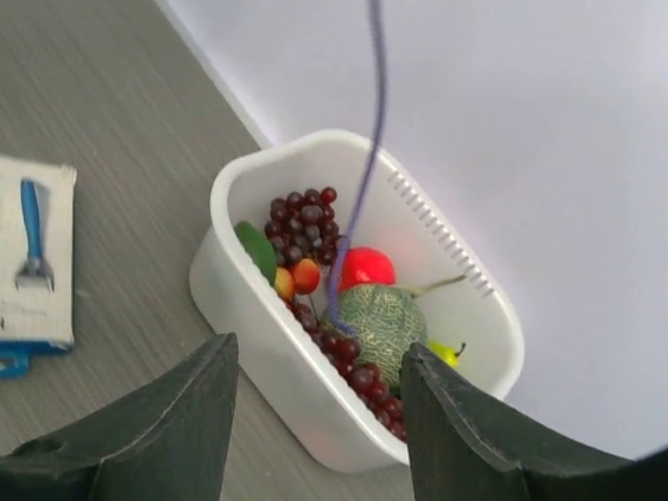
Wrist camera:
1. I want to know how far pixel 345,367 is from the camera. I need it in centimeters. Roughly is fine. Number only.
50
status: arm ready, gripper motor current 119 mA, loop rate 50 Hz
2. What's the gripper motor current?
119 mA
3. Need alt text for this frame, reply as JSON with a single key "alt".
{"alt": "Wrist camera view of black gripper fingers near a white container of fruit on a grey surface"}
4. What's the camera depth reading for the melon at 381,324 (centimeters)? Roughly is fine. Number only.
55
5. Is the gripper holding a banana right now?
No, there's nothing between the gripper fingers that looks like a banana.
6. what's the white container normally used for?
It's normally used for holding or storing loose items.
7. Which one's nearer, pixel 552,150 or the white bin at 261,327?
white bin at 261,327
